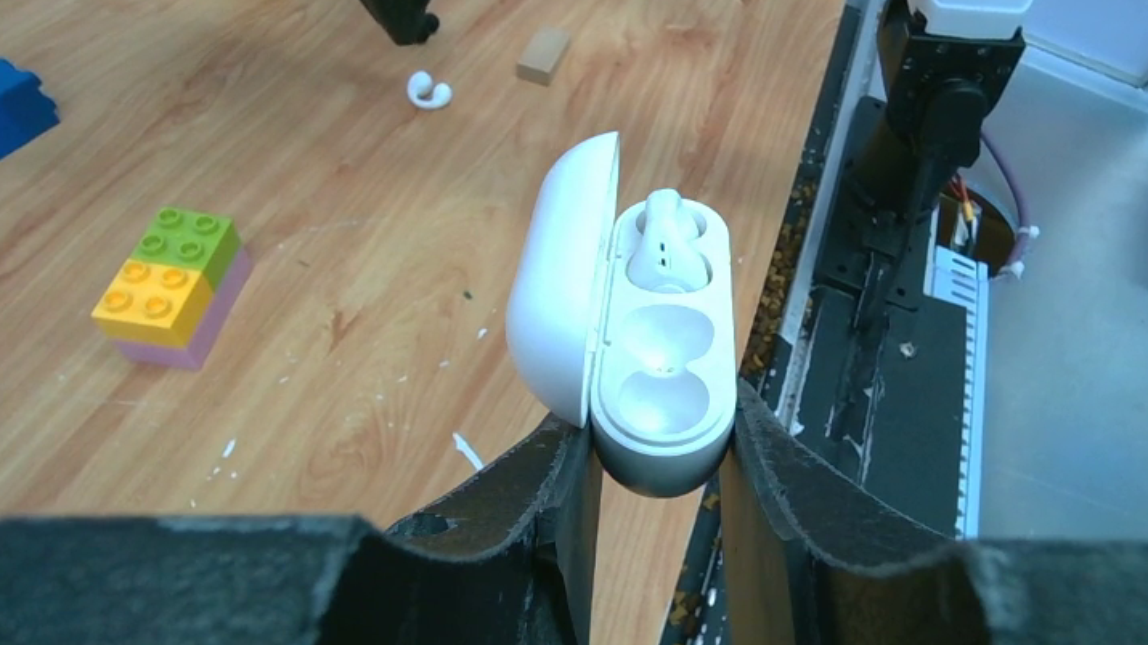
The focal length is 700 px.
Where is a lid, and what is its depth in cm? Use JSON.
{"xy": [561, 271], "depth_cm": 10.5}
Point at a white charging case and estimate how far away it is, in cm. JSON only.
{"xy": [622, 350], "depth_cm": 11.6}
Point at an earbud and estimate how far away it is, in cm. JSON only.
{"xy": [665, 270], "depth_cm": 12.7}
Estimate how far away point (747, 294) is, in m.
0.422
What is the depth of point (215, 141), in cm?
39.9
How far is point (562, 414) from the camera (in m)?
0.110
